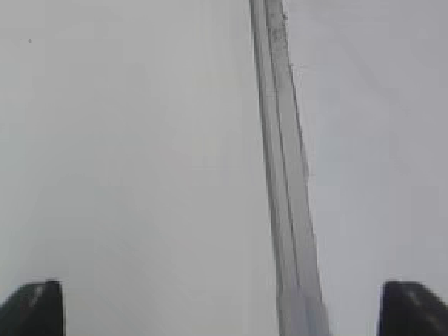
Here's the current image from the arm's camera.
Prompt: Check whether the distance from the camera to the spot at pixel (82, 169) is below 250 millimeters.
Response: No

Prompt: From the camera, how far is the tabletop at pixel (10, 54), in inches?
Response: 17.9 inches

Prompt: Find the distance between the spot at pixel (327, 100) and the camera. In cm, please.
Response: 42.5 centimeters

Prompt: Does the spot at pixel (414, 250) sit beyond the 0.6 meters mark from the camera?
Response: No

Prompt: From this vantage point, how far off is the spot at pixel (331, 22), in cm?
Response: 46.2 centimeters

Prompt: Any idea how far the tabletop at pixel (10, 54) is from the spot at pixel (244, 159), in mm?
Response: 163 millimeters

